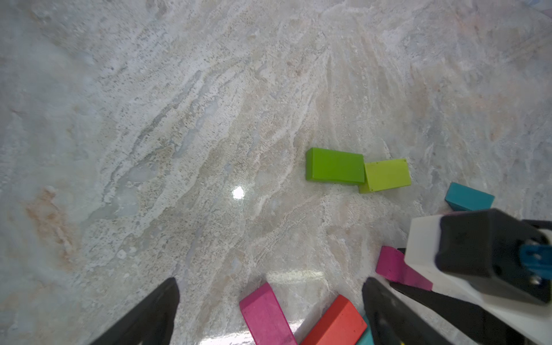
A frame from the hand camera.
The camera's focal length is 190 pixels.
Q: Relative to the TCP, is the green block located at (336, 167) off to the right? Answer yes or no.
A: yes
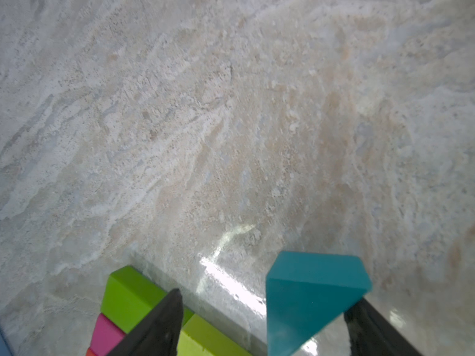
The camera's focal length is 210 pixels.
Q: Relative to the TCP, is the pink block off to the right? Answer yes or no.
A: no
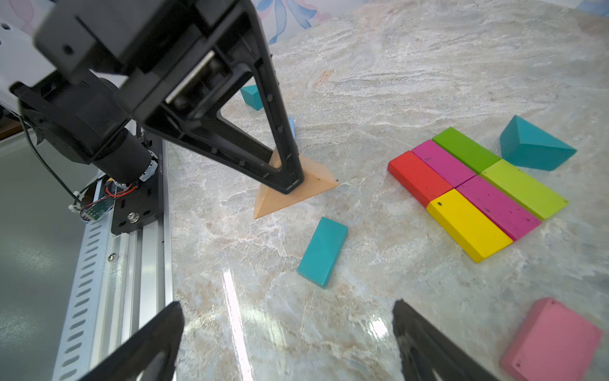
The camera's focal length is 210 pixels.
Q: Relative to the TCP, is the purple block located at (500, 208) off to the right? Answer yes or no.
A: yes
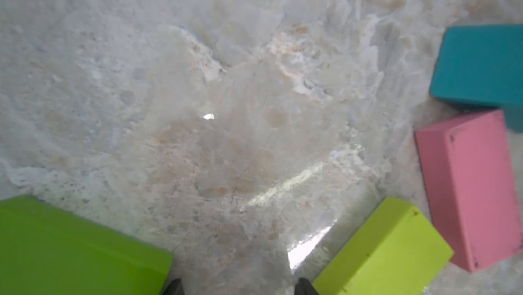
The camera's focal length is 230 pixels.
Q: Relative to the TCP, is the green block located at (48, 265) off to the right? Answer yes or no.
A: no
